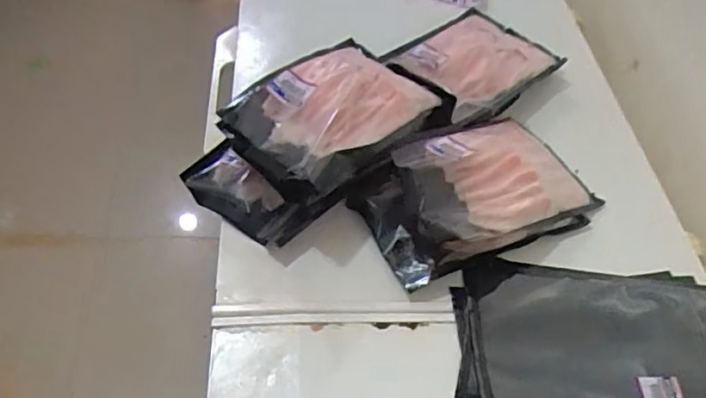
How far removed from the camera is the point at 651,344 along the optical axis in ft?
2.232

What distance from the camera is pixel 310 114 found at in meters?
0.705

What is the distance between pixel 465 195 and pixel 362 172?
0.141m

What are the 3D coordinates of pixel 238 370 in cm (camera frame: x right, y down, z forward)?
(-12.3, 18.3, 59.5)

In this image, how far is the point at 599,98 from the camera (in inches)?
38.02

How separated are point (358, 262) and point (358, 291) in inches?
1.69

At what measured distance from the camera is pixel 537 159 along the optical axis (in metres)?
0.781

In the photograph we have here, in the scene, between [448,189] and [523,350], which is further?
[448,189]

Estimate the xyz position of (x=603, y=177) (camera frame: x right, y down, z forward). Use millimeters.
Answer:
(415, -35, 928)

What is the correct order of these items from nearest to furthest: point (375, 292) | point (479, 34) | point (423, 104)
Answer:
point (375, 292) < point (423, 104) < point (479, 34)

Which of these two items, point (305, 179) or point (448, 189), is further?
point (448, 189)

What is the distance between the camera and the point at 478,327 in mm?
650

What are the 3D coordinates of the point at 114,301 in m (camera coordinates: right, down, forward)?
(-0.926, 0.399, 2.164)

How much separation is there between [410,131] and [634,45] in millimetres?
556

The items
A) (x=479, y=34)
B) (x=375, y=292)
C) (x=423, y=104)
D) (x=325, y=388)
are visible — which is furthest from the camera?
(x=479, y=34)

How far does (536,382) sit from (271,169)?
1.267 feet

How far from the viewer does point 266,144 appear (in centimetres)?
67.6

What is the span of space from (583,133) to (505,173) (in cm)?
28.9

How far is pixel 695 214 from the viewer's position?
0.871 m

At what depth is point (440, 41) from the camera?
0.895 m

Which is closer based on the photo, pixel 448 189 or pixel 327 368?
pixel 327 368

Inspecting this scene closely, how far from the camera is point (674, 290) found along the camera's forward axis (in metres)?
0.740

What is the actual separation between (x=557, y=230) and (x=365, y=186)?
27.2cm
